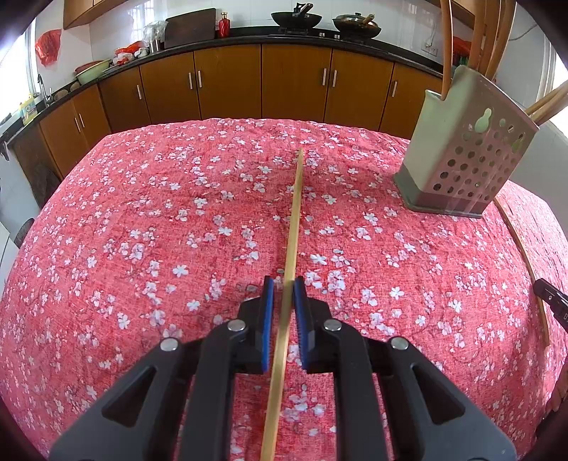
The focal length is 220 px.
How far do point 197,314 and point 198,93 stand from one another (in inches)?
52.03

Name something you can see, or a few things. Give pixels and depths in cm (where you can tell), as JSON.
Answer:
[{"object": "red floral tablecloth", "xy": [142, 248], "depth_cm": 14.0}, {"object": "pale bamboo chopstick", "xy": [294, 220], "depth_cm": 15.7}, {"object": "grey perforated utensil holder", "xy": [465, 156]}]

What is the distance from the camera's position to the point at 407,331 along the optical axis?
0.111 metres

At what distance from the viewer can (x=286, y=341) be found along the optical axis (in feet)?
0.347

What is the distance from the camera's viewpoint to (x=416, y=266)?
14.2 cm

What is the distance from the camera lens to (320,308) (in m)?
0.088

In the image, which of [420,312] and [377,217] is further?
[377,217]

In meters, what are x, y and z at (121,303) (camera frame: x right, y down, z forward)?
(-0.109, 0.048, 0.111)

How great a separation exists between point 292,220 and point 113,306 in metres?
0.144

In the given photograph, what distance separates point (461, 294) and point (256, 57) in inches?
49.80

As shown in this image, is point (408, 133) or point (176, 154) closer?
point (176, 154)

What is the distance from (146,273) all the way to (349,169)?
207mm

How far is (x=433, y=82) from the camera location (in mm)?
875

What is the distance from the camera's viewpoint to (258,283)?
13.0 centimetres

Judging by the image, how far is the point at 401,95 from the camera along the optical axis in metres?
1.003

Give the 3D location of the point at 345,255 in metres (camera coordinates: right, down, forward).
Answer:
(0.043, 0.017, 0.146)

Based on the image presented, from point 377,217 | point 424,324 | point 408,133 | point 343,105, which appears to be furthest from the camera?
point 408,133

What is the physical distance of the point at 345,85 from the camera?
3.302ft
